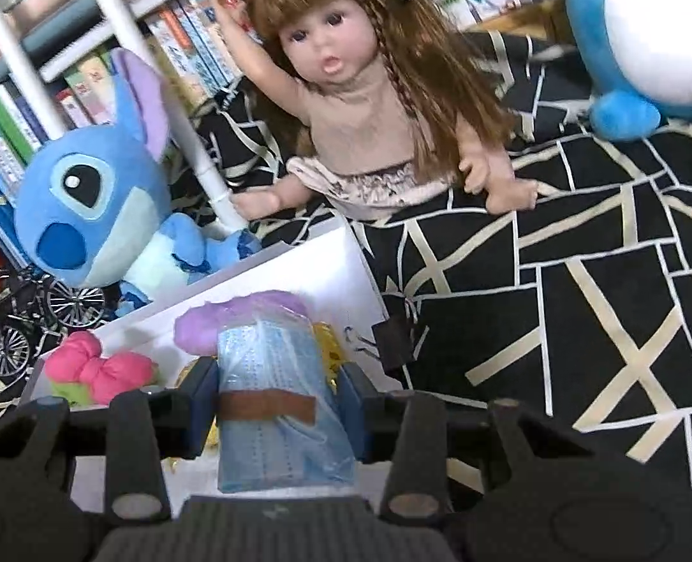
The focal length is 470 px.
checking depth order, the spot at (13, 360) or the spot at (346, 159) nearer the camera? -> spot at (346, 159)
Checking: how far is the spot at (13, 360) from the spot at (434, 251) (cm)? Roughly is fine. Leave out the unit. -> 45
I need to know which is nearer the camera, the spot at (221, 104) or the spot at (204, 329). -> spot at (204, 329)
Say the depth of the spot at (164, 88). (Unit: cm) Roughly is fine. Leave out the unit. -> 35
